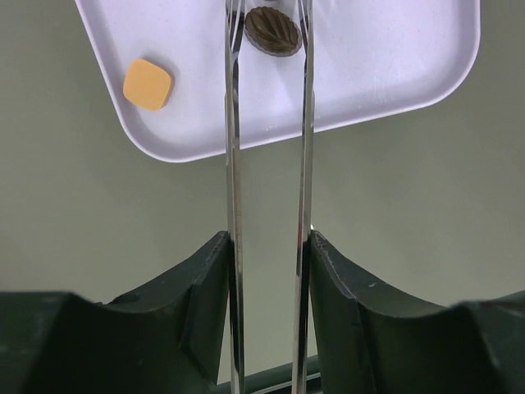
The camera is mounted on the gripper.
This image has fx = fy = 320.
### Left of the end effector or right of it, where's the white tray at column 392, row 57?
Right

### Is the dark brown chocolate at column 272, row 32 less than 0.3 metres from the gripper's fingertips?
Yes

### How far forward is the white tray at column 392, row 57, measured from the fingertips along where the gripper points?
~11.1 centimetres

